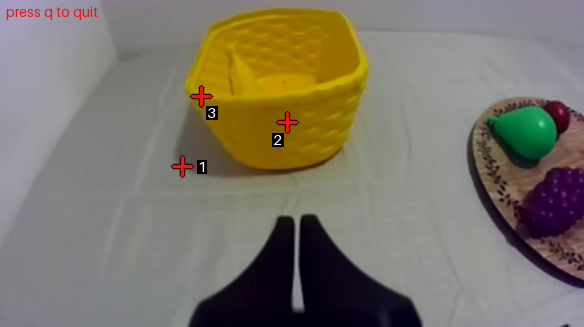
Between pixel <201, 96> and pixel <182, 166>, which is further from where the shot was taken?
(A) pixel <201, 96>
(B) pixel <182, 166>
B
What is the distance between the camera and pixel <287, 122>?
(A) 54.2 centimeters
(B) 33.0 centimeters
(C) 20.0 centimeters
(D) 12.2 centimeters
B
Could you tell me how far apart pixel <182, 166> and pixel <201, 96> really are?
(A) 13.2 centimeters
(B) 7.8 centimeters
A
